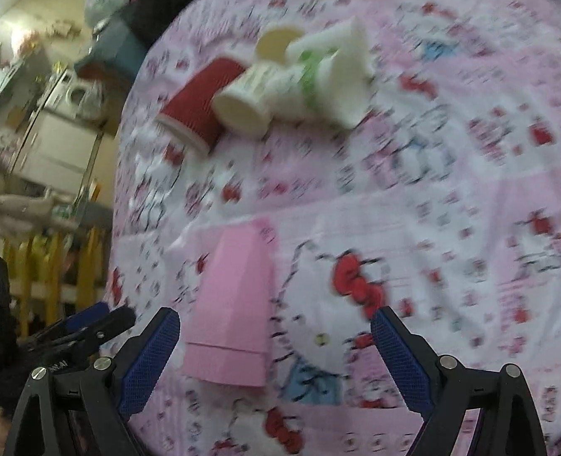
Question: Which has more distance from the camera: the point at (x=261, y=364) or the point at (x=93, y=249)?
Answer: point at (x=93, y=249)

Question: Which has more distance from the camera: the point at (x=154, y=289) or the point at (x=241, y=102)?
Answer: point at (x=154, y=289)

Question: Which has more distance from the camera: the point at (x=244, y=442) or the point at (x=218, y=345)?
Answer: point at (x=244, y=442)

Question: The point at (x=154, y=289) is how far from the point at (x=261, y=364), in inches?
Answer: 7.3

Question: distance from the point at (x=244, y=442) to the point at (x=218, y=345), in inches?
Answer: 5.0

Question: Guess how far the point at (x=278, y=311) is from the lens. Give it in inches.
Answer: 8.2

